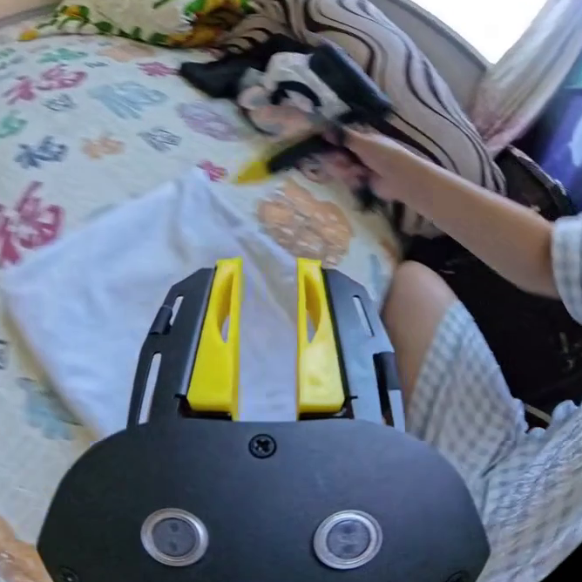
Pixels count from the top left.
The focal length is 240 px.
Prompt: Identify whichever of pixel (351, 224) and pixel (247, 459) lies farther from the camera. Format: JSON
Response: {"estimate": "pixel (351, 224)"}

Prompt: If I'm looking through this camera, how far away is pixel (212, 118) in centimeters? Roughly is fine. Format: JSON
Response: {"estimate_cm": 33}

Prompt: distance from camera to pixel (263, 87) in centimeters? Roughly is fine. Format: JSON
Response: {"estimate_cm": 35}

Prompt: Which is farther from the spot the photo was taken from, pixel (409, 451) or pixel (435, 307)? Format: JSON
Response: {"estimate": "pixel (435, 307)"}

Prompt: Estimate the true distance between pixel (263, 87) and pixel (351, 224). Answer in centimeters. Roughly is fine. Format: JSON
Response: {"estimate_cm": 31}

